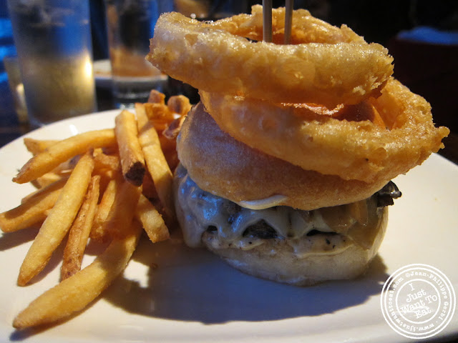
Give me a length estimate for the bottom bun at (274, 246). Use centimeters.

I'd put the bottom bun at (274, 246) at 9.9 cm.

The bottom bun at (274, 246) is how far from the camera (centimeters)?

The bottom bun at (274, 246) sits about 28.9 cm away.

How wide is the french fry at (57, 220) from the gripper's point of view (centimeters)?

Maybe 1.1 cm.

